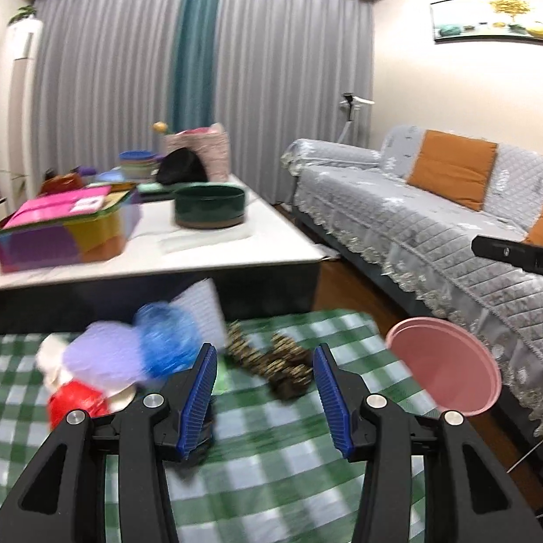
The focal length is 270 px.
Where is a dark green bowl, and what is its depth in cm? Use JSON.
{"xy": [203, 206], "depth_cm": 43.8}
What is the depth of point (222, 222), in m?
0.46
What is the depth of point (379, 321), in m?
0.94
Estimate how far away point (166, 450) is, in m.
0.06
